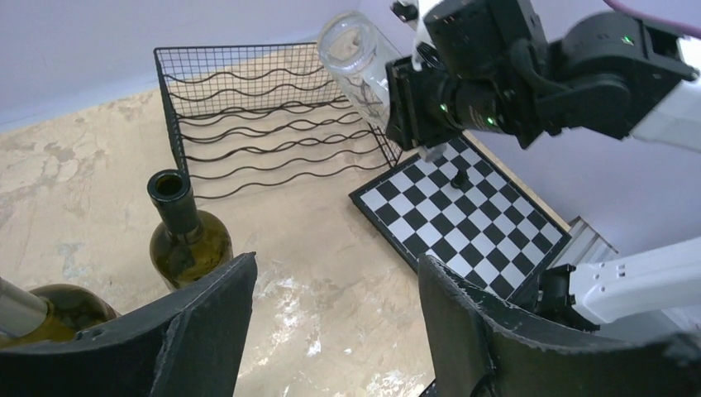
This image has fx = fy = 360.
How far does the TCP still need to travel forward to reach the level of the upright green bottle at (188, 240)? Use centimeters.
roughly 10.3 centimetres
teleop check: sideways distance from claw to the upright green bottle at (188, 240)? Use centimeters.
13.9 centimetres to the left
